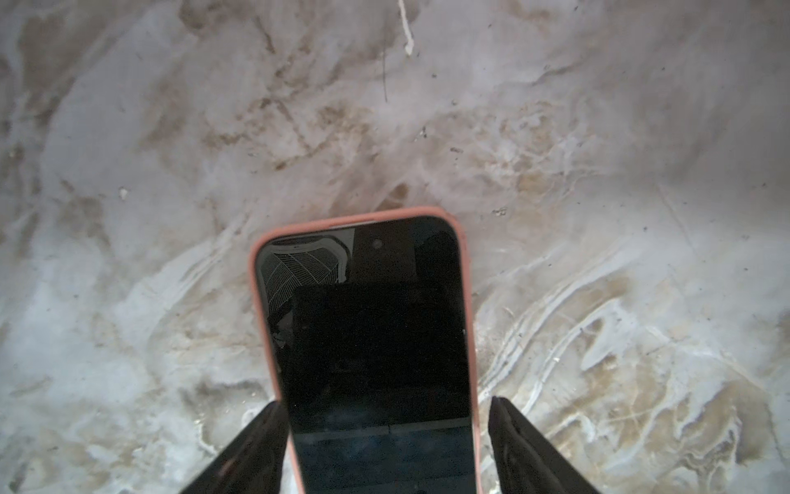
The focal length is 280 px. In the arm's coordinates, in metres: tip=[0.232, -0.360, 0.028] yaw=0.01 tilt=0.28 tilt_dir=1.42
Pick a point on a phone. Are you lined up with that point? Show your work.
Phone: at (367, 342)
Going straight down, the gripper lands at: (386, 397)
Error right in the image ≈ -0.007 m
Error up in the image ≈ 0.021 m
Image right, in the arm's axes = (cos(yaw), sin(yaw)) = (cos(0.01), sin(0.01)) = (1.000, 0.010)
Image up, in the arm's axes = (-sin(yaw), cos(yaw)) = (-0.010, 1.000)
Move = error right × image right + error up × image up = -0.007 × (1.000, 0.010) + 0.021 × (-0.010, 1.000) = (-0.007, 0.021) m
Target = tip + move = (0.232, -0.360) + (-0.007, 0.021) = (0.225, -0.339) m
Distance to move = √((-0.007)² + 0.021²) = 0.022 m
Lined up (within 0.02 m)? 0.022 ≥ 0.02, so no
